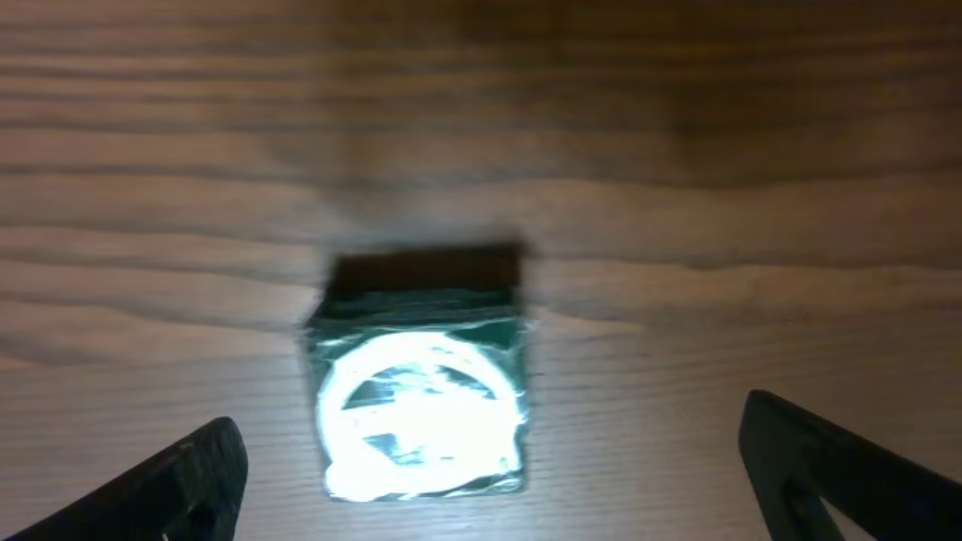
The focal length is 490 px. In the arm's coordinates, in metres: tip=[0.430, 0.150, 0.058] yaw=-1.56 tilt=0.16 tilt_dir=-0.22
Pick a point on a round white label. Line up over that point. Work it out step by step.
Round white label: at (421, 398)
Going straight down, the gripper lands at: (471, 353)
Offset right in the picture ≈ -0.014 m
Offset up in the picture ≈ -0.013 m
Picture right, in the arm's axes = (cos(yaw), sin(yaw)) = (cos(-1.56), sin(-1.56)) = (0.011, -1.000)
Picture up, in the arm's axes = (-sin(yaw), cos(yaw)) = (1.000, 0.011)
Move = offset right * picture right + offset up * picture up = -0.014 * (0.011, -1.000) + (-0.013) * (1.000, 0.011) = (-0.013, 0.014) m
Goal = tip + move = (0.430, 0.150) + (-0.013, 0.014) = (0.417, 0.164) m
Distance to move = sqrt((-0.013)^2 + 0.014^2) = 0.019 m
Lined up to begin with (within 0.02 m)? 0.019 < 0.02, so yes
